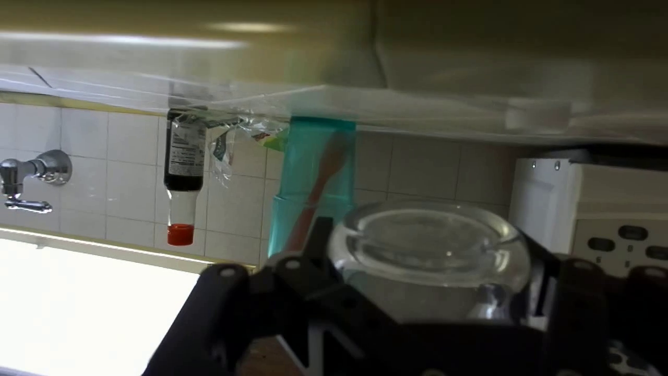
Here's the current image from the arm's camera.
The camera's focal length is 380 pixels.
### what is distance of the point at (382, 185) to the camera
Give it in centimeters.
64.4 cm.

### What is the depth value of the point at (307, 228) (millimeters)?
367 mm.

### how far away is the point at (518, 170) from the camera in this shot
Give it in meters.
0.539 m.

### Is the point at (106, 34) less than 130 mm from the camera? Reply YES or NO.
YES.

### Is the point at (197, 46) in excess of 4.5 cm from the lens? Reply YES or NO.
YES.

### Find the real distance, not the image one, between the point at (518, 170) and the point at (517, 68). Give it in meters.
0.496 m.

